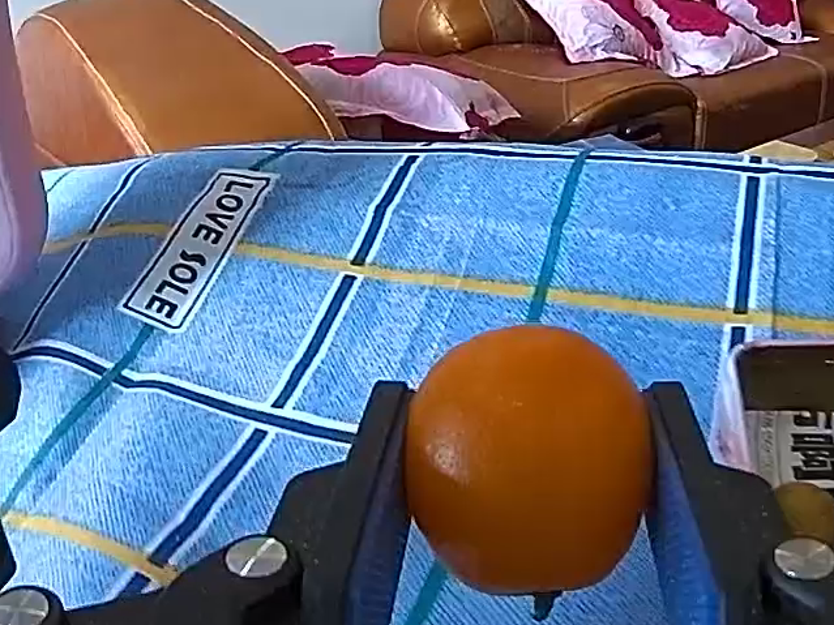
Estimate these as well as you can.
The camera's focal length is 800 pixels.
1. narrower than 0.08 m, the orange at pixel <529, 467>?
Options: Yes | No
Yes
